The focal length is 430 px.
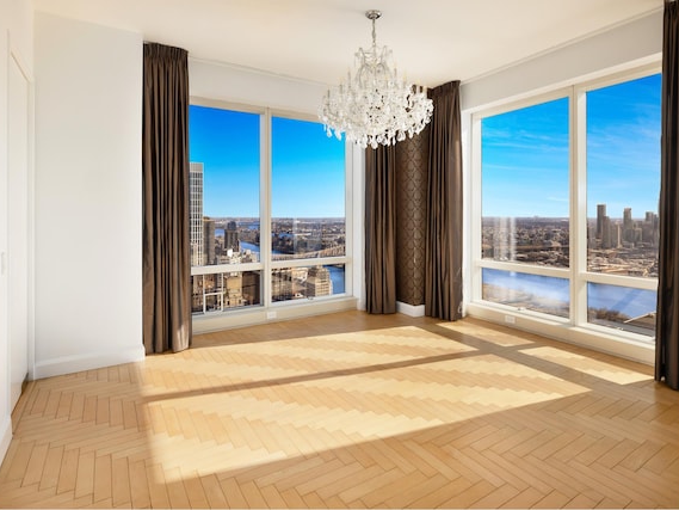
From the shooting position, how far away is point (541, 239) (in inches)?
198

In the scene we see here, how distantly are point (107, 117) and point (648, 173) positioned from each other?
4.99m

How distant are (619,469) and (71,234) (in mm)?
4226

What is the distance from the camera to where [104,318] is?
3827mm

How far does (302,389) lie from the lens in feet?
11.0

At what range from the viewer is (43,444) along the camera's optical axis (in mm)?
2486

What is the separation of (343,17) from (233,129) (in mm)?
2011

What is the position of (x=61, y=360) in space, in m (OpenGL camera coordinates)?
(-2.39, -0.90, -3.62)

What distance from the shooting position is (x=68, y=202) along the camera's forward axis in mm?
3603

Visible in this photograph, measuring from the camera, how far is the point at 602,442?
2616 millimetres

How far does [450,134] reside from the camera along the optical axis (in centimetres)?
545

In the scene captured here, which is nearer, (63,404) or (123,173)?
(63,404)

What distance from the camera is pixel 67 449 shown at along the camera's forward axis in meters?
2.43

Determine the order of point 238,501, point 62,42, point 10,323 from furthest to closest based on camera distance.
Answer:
point 62,42 > point 10,323 > point 238,501

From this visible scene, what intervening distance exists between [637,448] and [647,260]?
222 cm

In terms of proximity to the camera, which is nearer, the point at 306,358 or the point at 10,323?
the point at 10,323

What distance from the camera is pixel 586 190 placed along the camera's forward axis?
180 inches

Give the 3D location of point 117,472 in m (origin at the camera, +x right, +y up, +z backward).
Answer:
(-1.16, -1.14, -2.22)

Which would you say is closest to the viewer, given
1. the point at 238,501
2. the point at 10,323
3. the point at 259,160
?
the point at 238,501

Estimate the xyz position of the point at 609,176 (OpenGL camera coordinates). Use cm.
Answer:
(270, 79, -439)

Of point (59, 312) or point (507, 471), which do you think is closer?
point (507, 471)

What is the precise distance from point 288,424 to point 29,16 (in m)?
3.66

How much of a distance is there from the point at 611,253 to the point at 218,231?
13.9ft
